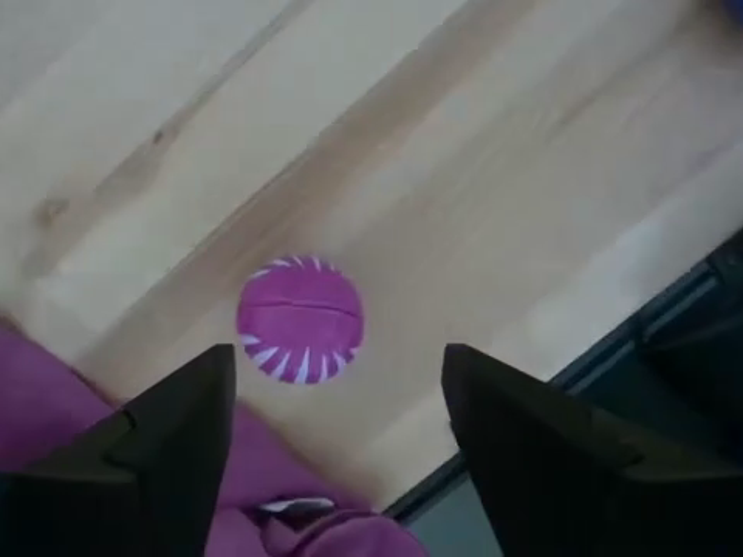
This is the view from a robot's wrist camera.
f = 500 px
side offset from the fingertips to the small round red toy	1.0 centimeters left
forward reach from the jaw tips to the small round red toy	8.7 centimeters
